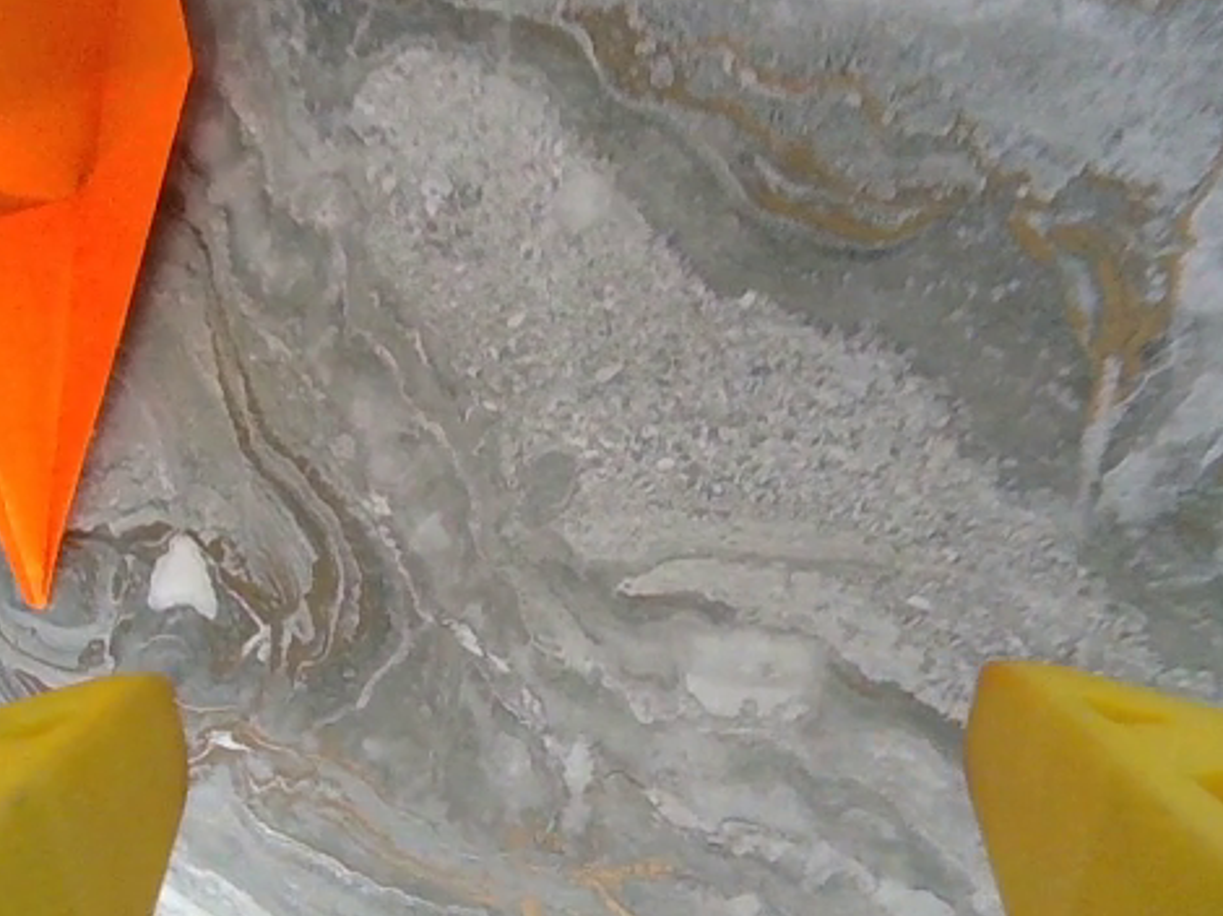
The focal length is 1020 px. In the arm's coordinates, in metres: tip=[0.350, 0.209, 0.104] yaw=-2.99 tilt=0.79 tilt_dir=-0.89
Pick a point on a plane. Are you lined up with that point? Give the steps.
Plane: at (3, 204)
Going straight down, the gripper lands at: (817, 643)
Gap right in the image ≈ -0.189 m
Gap up in the image ≈ 0.105 m
Image right, in the arm's axes = (cos(yaw), sin(yaw)) = (cos(-2.99), sin(-2.99)) = (-0.989, -0.151)
Image up, in the arm's axes = (-sin(yaw), cos(yaw)) = (0.151, -0.989)
Move = gap right × image right + gap up × image up = -0.189 × (-0.989, -0.151) + 0.105 × (0.151, -0.989) = (0.203, -0.075) m
Goal = tip + move = (0.350, 0.209) + (0.203, -0.075) = (0.553, 0.134) m
Length of the move = √(0.203² + (-0.075)²) = 0.216 m
Lined up (within 0.02 m)? 0.216 ≥ 0.02, so no
